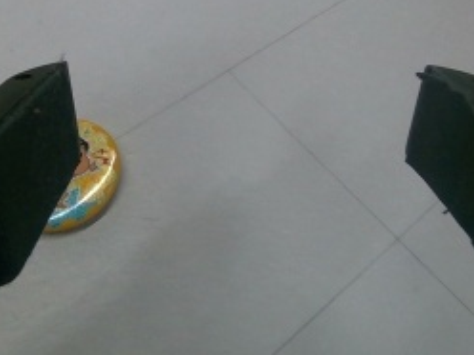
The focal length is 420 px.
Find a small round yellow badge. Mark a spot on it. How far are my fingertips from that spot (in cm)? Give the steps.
Where the fingertips would meet: at (234, 108), depth ≈ 10.8 cm
Small round yellow badge: at (88, 195), depth ≈ 14.3 cm
Forward = object depth - fingertip depth = 14.3 - 10.8 = 3.5 cm
Right of the fingertips ≈ -4.8 cm
Down from the fingertips ≈ 2.9 cm
Total distance = sqrt(forward^2 + right^2 + down^2) = sqrt(3.5^2 + (-4.8)^2 + 2.9^2) = 6.6 cm
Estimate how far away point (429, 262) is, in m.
0.14
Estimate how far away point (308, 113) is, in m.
0.17
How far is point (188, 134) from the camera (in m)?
0.16
